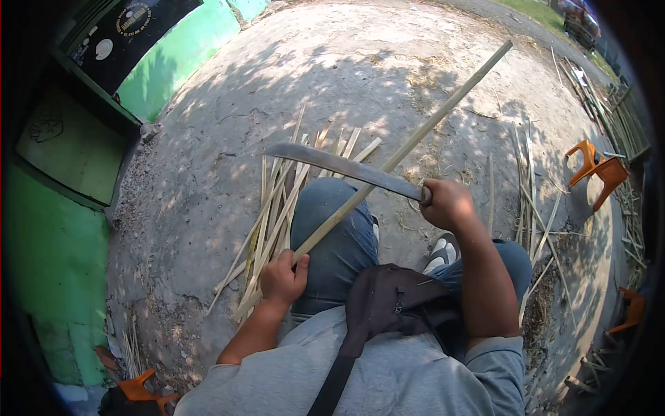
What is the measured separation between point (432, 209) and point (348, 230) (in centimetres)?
16.3

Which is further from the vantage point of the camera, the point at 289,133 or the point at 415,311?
the point at 289,133

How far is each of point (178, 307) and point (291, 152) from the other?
1035mm

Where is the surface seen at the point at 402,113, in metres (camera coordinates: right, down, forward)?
(0.333, -0.476, 0.920)

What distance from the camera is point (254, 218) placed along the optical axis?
0.858 meters

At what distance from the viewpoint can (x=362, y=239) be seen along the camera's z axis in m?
0.425

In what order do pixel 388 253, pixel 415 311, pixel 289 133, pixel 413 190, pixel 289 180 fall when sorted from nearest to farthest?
pixel 415 311, pixel 413 190, pixel 388 253, pixel 289 180, pixel 289 133

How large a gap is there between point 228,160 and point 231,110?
0.392m

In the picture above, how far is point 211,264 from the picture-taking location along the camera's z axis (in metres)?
0.816

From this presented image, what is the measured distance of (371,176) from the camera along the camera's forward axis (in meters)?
0.357

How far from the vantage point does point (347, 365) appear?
0.201 meters

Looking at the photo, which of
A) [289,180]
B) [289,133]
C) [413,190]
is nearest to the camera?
[413,190]

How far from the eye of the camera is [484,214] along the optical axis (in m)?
0.725

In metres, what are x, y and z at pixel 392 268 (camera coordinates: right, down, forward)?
(0.115, 0.112, 0.400)

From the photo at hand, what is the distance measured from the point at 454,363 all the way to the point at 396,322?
134mm

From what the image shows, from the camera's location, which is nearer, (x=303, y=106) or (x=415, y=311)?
(x=415, y=311)

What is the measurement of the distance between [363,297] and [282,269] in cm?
16.6

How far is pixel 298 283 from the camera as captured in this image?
394 millimetres

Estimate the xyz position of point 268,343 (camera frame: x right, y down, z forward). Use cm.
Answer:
(-12.4, 24.9, 33.3)

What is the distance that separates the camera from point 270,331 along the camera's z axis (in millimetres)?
349

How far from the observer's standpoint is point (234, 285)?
784mm

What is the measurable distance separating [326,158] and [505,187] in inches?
34.85

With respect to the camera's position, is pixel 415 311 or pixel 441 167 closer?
pixel 415 311
